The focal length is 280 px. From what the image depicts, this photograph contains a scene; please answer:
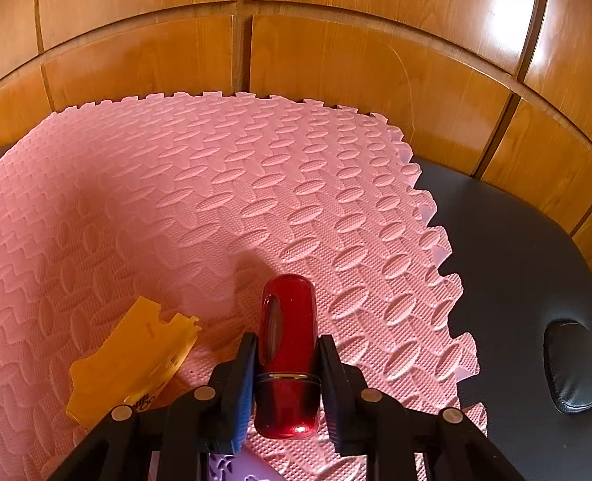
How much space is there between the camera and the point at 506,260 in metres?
0.202

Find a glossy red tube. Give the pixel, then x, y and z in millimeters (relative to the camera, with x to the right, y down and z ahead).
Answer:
(289,315), at (-3, 31, 111)

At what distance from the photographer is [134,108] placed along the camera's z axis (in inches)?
11.46

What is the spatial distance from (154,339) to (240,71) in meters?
0.347

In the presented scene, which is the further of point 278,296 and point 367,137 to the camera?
point 367,137

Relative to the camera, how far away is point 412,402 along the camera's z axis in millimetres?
111

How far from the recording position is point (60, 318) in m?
0.111

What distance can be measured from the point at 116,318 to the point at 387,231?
17.9cm

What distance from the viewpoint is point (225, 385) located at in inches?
3.14

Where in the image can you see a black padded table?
(539, 293)

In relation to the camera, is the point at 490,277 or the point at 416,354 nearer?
the point at 416,354

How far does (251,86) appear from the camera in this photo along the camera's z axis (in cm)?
32.9

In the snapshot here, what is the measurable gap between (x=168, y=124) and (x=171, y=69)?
0.418 feet

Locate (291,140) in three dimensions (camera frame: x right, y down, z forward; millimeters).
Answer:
(-4, -96, 252)

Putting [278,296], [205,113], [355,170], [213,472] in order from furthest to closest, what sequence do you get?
[205,113] > [355,170] > [278,296] > [213,472]

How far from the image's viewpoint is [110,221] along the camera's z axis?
0.162 metres

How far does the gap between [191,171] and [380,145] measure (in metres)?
0.191

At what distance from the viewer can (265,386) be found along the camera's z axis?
0.092 m

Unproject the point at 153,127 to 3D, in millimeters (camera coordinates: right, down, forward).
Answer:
(-151, -126, 252)
